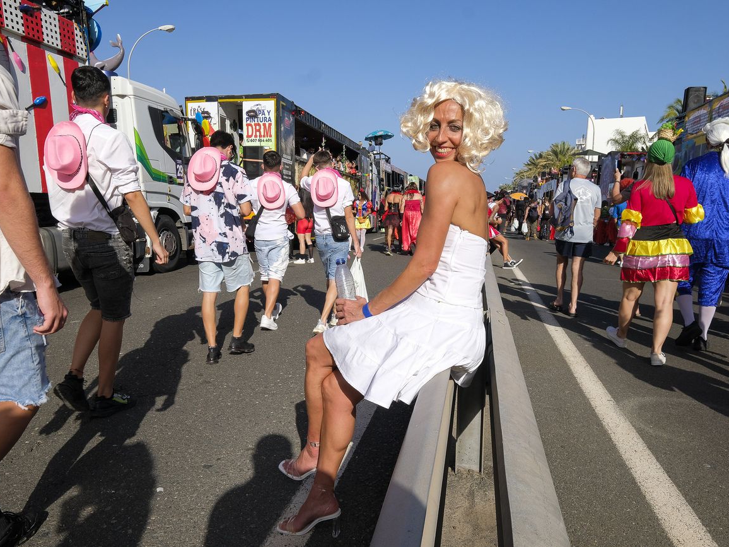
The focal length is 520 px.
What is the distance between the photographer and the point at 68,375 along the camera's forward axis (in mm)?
3249

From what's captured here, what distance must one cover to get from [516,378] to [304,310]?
4952 millimetres

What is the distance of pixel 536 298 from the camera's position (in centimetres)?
797

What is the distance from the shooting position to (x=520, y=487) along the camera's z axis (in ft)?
4.21

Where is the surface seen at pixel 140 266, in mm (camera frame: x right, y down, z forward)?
(-4068, -127, 9558)

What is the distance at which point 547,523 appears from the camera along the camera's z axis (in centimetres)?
114

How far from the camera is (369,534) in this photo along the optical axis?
2.28m

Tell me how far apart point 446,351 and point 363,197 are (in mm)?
16120

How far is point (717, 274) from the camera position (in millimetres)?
5075

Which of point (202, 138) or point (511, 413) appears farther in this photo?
point (202, 138)

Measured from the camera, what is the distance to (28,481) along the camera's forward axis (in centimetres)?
268

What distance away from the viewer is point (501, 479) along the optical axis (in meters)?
1.42

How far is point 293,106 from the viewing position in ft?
44.2

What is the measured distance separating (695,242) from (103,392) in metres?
5.37

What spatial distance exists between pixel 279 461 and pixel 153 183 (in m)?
7.95

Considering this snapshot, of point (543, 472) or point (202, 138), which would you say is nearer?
point (543, 472)

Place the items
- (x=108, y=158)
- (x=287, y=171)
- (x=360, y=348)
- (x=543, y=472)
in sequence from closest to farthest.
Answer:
1. (x=543, y=472)
2. (x=360, y=348)
3. (x=108, y=158)
4. (x=287, y=171)

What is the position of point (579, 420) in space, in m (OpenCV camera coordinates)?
(1.46, 1.00, 3.53)

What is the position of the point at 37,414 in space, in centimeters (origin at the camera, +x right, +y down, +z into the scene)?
(-218, 94, 352)

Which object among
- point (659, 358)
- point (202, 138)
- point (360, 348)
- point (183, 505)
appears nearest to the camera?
point (360, 348)

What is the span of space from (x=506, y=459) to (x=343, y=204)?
456 cm

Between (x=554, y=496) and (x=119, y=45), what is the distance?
9319 mm

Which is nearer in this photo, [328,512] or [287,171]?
[328,512]
